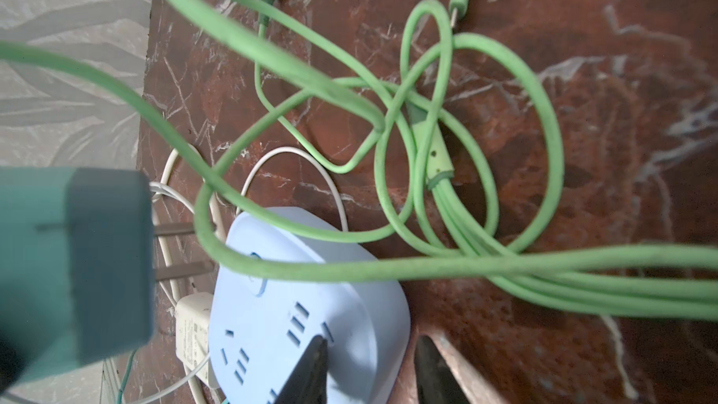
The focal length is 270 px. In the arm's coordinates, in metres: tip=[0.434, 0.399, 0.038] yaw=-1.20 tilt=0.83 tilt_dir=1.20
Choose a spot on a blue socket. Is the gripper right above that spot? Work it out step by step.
Blue socket: pixel (306, 326)
Where the gripper would land: (365, 347)
Error right in the image ≈ -0.022 m
Error up in the image ≈ 0.004 m
Image right, in the arm's axes = (cos(yaw), sin(yaw)) = (cos(-1.20), sin(-1.20)) = (0.362, -0.932)
Image up, in the arm's axes = (-sin(yaw), cos(yaw)) = (0.932, 0.362)
Move = error right × image right + error up × image up = -0.022 × (0.362, -0.932) + 0.004 × (0.932, 0.362) = (-0.004, 0.022) m
New position = tip + move = (0.434, 0.399) + (-0.004, 0.022) = (0.430, 0.421) m
Length of the move = √((-0.004)² + 0.022²) = 0.022 m
Lined up (within 0.02 m)? 0.022 ≥ 0.02, so no
